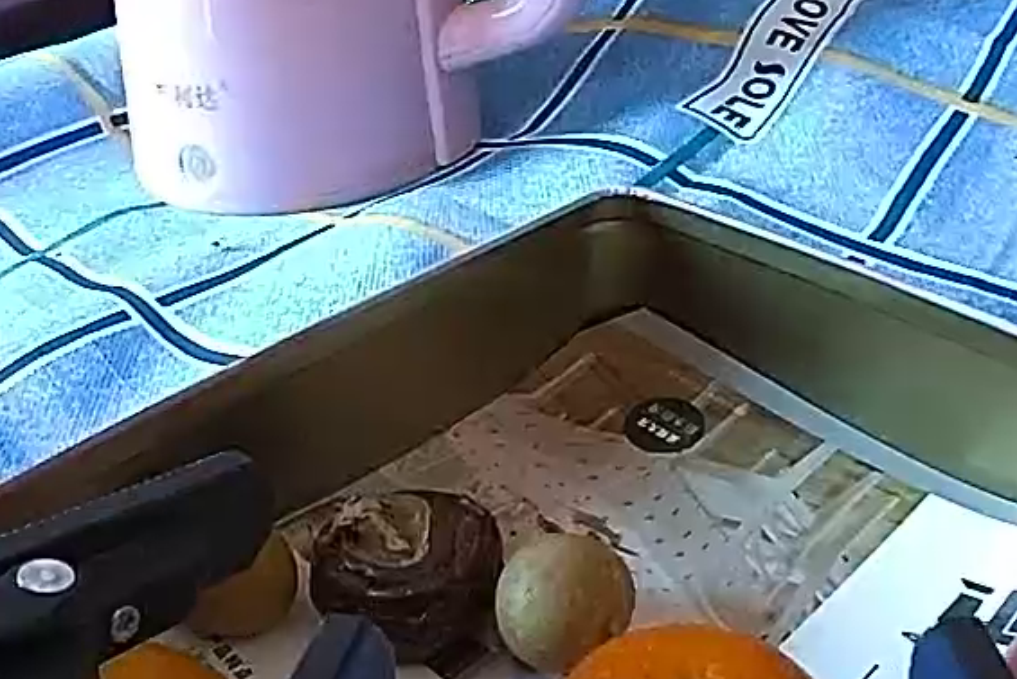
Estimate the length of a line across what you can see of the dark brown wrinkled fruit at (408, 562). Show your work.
Actual size ≈ 3.4 cm
Opposite edges: (330, 517), (486, 607)
Apparent size = √((486 - 330)² + (607 - 517)²) = 180 px
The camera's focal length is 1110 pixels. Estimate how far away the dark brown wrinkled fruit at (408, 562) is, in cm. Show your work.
Depth = focal length × actual size / apparent size = 1110 × 3.4 / 180 = 21.0 cm
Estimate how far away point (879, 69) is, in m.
0.386
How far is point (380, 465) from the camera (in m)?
0.248
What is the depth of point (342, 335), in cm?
22.2
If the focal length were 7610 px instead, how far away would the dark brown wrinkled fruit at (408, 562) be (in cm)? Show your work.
Depth = focal length × actual size / apparent size = 7610 × 3.4 / 180 = 143.7 cm
